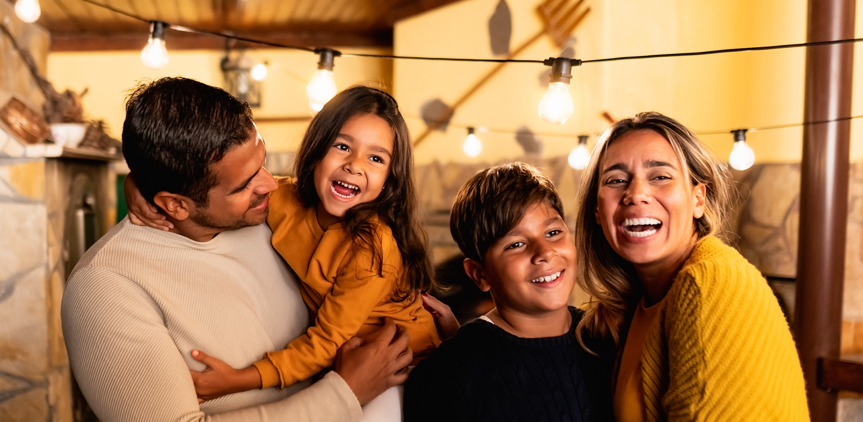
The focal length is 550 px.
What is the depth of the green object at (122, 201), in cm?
429.3
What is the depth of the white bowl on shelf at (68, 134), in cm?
336.5
